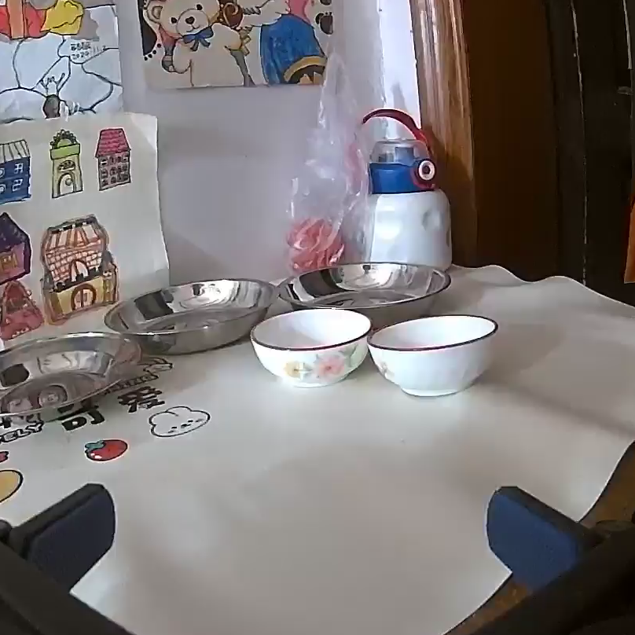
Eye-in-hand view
**Is the width of the white bowl at (x=427, y=354) smaller than 3 cm?
a) Yes
b) No**
b)

**From the camera's view, compared with the white bowl at (x=427, y=354), is the shiny round stainless steel dish at (x=38, y=376) right or left?
a) right
b) left**
b)

